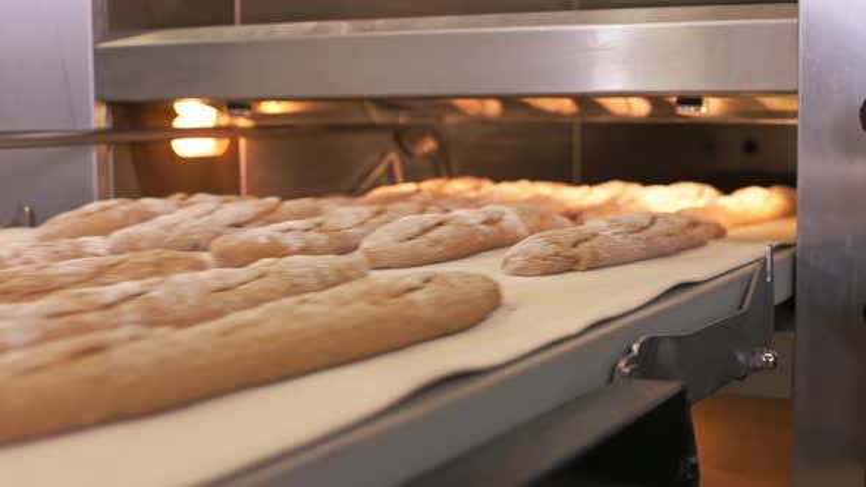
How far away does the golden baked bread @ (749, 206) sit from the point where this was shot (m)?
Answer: 3.07 metres
